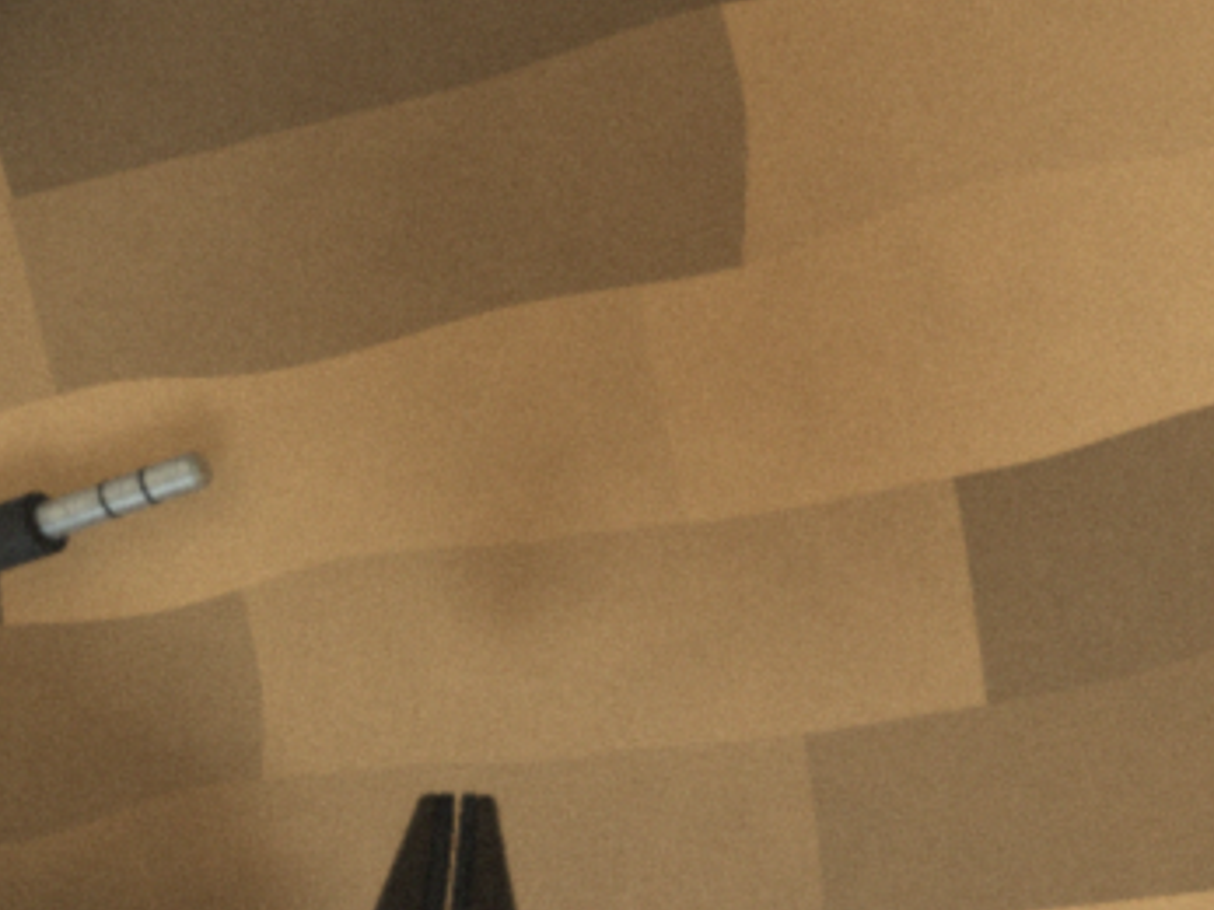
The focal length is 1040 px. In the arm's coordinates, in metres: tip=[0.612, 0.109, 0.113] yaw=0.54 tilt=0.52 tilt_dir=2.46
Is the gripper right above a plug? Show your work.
Plug: pixel (50, 519)
Where the gripper would land: (496, 762)
Offset right in the picture ≈ -0.073 m
Offset up in the picture ≈ 0.037 m
Picture right, in the arm's axes = (cos(yaw), sin(yaw)) = (cos(0.54), sin(0.54)) = (0.858, 0.514)
Picture up, in the arm's axes = (-sin(yaw), cos(yaw)) = (-0.514, 0.858)
Move = offset right × picture right + offset up × picture up = -0.073 × (0.858, 0.514) + 0.037 × (-0.514, 0.858) = (-0.082, -0.006) m
Target = tip + move = (0.612, 0.109) + (-0.082, -0.006) = (0.530, 0.103) m
Length of the move = √((-0.082)² + (-0.006)²) = 0.082 m
Lined up (within 0.02 m)? 0.082 ≥ 0.02, so no
